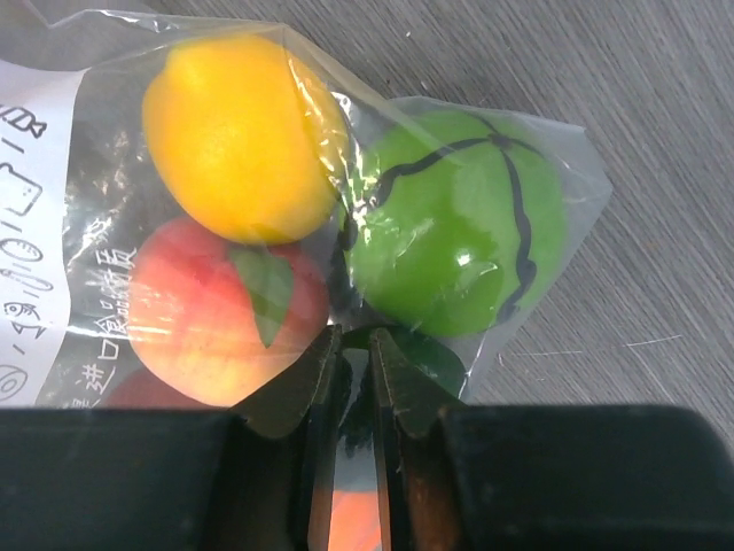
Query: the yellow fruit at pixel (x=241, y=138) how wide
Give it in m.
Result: Something like 0.064 meters.
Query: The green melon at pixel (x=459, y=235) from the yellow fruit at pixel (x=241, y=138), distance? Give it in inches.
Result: They're about 2.9 inches apart.
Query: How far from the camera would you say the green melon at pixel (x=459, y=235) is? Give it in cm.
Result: Around 14.1 centimeters.
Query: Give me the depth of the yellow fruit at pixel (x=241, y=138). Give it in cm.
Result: Looks like 13.7 centimeters.
